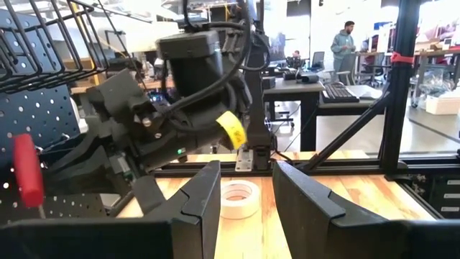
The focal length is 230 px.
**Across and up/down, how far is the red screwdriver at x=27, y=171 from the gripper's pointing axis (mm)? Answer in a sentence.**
To center the red screwdriver at x=27, y=171 on the tool axis, the gripper moves 170 millimetres to the left and 35 millimetres down.

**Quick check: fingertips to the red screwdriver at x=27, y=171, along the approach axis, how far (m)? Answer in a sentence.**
Measured along the approach axis, the fingertips are short of the red screwdriver at x=27, y=171 by 0.061 metres.

